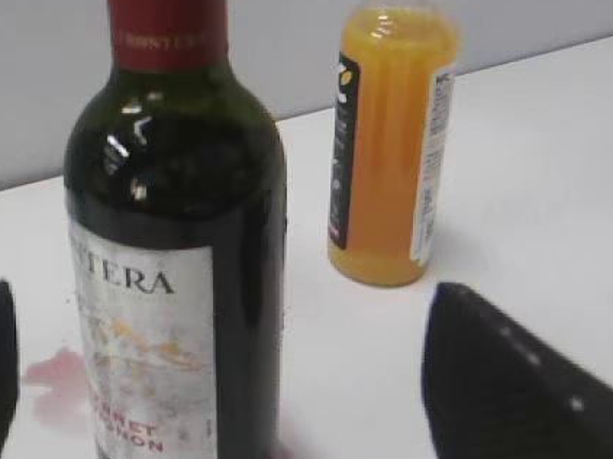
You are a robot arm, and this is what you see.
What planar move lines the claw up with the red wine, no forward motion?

Left by 1.1 centimeters, up by 0.3 centimeters.

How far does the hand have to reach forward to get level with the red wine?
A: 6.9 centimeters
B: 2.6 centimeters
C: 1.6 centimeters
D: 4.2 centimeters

A

